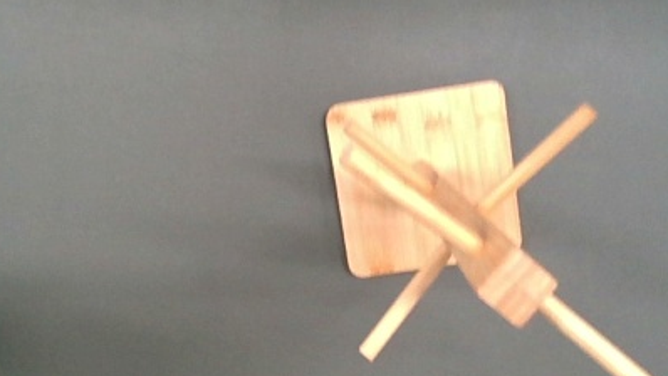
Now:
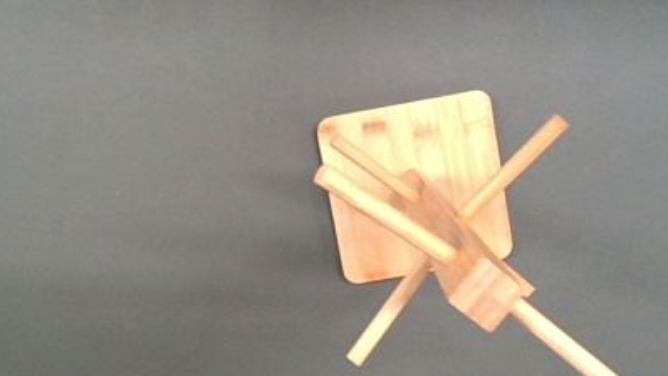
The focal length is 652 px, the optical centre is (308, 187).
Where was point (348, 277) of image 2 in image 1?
[353, 271]
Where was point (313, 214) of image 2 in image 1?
[318, 204]
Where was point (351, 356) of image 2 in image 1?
[364, 350]
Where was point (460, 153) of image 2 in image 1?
[472, 146]
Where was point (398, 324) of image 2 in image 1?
[411, 318]
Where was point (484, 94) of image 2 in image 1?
[498, 86]
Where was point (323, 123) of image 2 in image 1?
[331, 111]
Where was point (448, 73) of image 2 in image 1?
[462, 63]
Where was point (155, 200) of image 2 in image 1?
[157, 186]
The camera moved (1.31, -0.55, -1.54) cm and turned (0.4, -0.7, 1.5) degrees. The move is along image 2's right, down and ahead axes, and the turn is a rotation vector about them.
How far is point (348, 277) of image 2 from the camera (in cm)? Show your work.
In image 1: (353, 271)
Lens distortion: small
Corrected for the turn = (353, 271) rotated by (-0.4, 0.7, -1.5) degrees = (363, 274)
Parallax in x = 363 − 348 = 15 px
Pixels from centre = 363 − 308 = 55 px
Depth = (focal length × move right − pixels from centre × move ahead) / parallax = (652 × 1.31 − 55 × (-1.54)) / 15 = (854.12 − (-84.7)) / 15 = 938.82 / 15 = 62.6 cm
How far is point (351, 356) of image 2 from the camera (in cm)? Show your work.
In image 1: (364, 350)
Lens distortion: small
Corrected for the turn = (364, 350) rotated by (-0.4, 0.7, -1.5) degrees = (376, 353)
Parallax in x = 376 − 351 = 25 px
Pixels from centre = 376 − 308 = 68 px
Depth = (focal length × move right − pixels from centre × move ahead) / parallax = (652 × 1.31 − 68 × (-1.54)) / 25 = (854.12 − (-104.72)) / 25 = 958.84 / 25 = 38.4 cm
